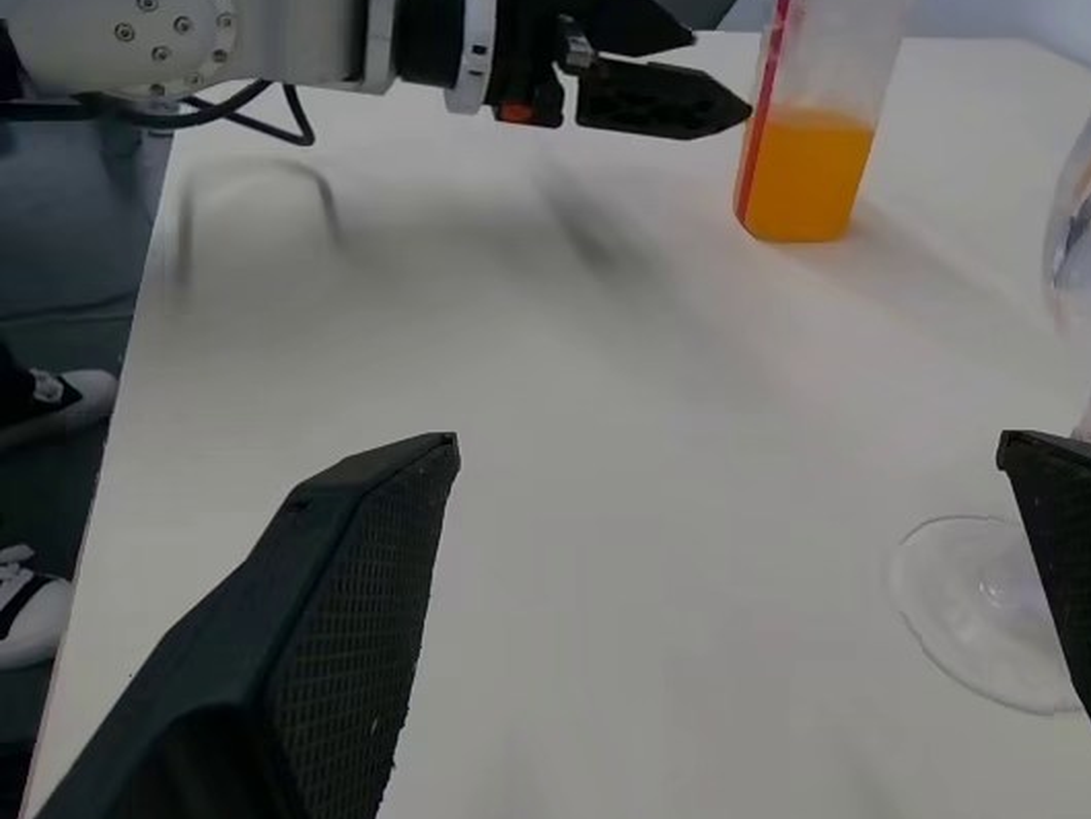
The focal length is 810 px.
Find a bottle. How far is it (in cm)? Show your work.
Location: (834, 36)
Edges: (765, 45), (888, 78)
Span in the image = sqrt((888 - 765)^2 + (78 - 45)^2) = 127 px
Actual span ≈ 5.8 cm
Depth = focal length * actual span / span in the image = 810 * 5.8 / 127 = 37.0 cm
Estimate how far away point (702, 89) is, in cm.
32.6
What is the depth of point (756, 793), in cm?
18.4
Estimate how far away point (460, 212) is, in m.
0.390
